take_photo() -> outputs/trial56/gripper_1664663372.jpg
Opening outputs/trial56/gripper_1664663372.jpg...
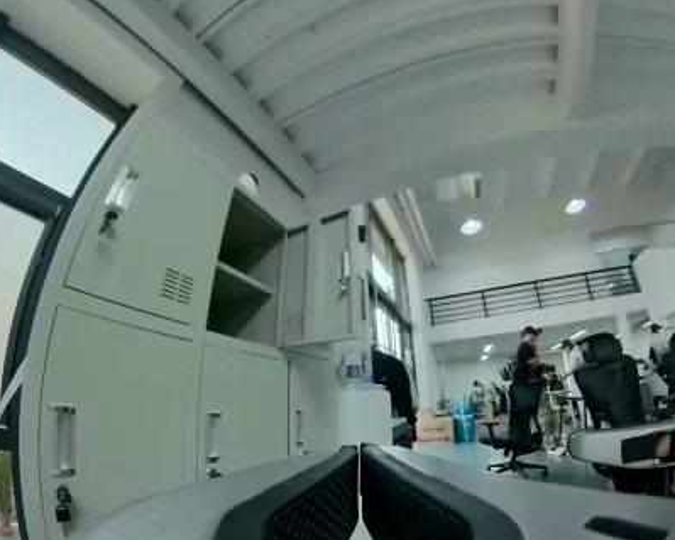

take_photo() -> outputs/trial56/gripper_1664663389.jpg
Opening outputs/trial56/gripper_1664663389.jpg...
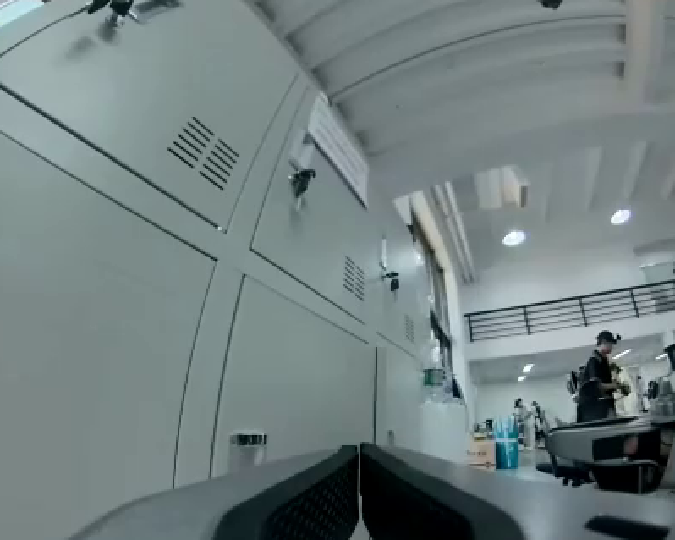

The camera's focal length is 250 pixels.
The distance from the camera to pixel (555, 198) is 394 centimetres.
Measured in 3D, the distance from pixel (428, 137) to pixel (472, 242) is 451 centimetres.
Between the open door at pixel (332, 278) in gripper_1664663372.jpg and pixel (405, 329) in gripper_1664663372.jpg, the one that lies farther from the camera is pixel (405, 329) in gripper_1664663372.jpg.
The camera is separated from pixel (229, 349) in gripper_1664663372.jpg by 56 centimetres.
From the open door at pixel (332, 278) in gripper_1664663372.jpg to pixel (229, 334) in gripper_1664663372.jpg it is 45 centimetres.
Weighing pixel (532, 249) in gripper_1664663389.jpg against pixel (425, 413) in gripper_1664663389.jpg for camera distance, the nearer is pixel (425, 413) in gripper_1664663389.jpg.
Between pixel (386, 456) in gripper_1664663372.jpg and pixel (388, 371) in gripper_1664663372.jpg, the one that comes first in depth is pixel (386, 456) in gripper_1664663372.jpg.
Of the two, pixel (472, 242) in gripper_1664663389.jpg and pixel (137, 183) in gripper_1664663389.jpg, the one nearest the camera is pixel (137, 183) in gripper_1664663389.jpg.
